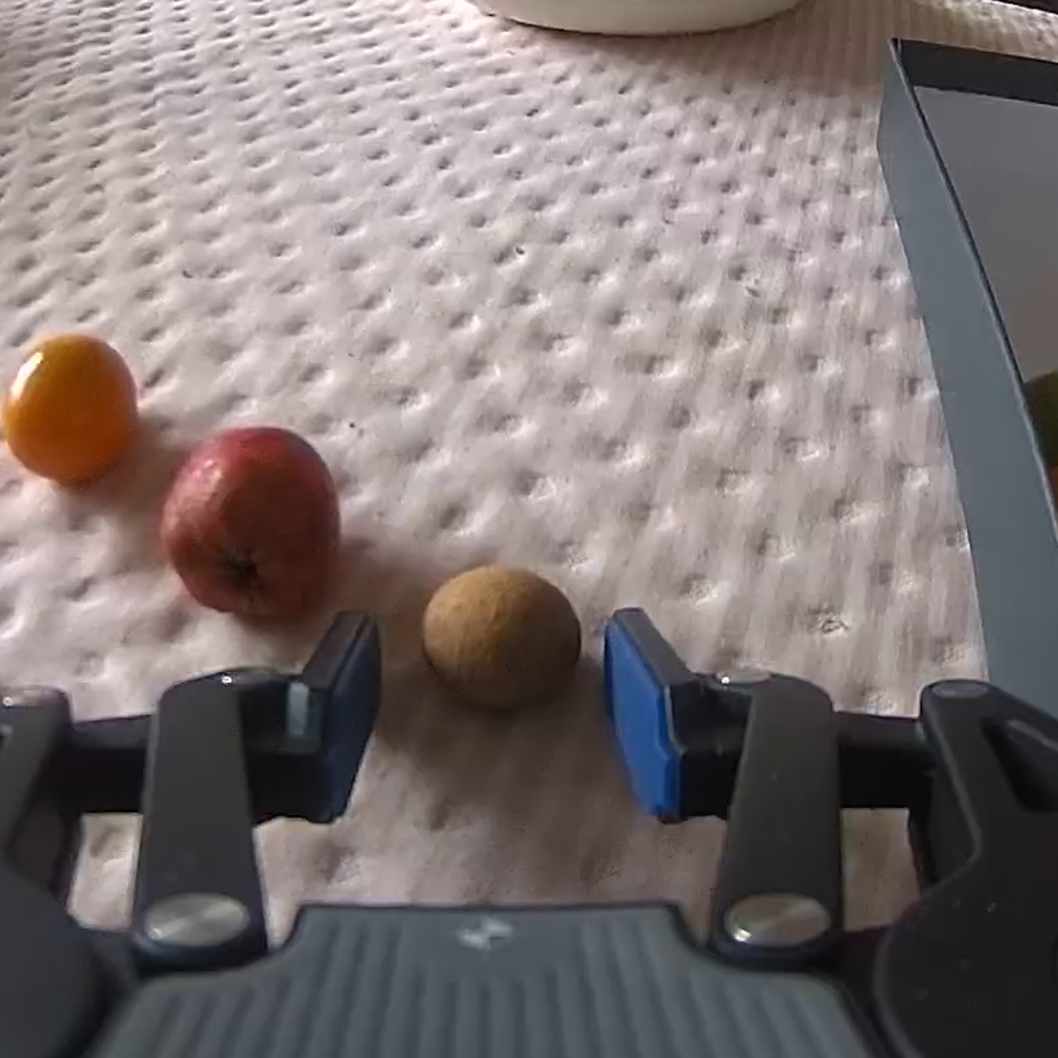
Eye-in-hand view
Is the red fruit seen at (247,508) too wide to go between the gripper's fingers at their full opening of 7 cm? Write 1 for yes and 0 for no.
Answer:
0
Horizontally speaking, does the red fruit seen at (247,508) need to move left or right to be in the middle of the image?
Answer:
right
